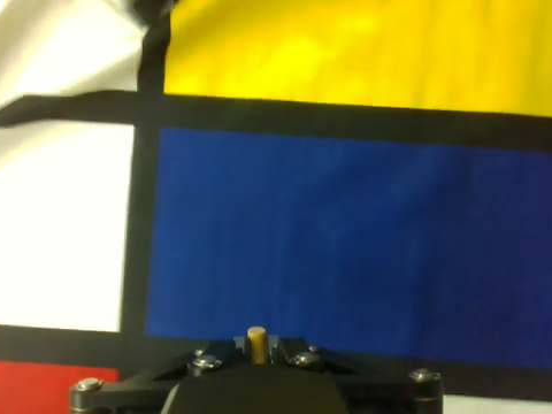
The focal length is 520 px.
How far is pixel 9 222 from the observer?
0.396m

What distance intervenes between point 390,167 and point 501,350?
0.153 m

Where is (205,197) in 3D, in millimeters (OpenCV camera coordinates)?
(-54, -7, 393)

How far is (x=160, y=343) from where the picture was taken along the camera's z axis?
0.386 meters

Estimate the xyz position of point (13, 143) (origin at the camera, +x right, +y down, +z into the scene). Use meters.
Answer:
(-0.200, -0.049, 0.393)

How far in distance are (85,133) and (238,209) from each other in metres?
0.132

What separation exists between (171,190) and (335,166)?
0.125 meters

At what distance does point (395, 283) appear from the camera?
384 mm

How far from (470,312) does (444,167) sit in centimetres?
10.7

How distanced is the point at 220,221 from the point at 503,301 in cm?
21.4

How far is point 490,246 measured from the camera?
0.383m

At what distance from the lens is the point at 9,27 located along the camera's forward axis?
391mm

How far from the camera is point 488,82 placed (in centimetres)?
39.0

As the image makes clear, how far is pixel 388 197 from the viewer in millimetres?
388

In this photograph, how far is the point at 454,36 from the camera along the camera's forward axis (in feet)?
1.286

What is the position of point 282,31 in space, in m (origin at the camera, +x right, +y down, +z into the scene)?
(0.005, -0.134, 0.395)

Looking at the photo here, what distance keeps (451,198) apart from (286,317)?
0.150 m

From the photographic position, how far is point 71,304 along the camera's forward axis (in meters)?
0.391
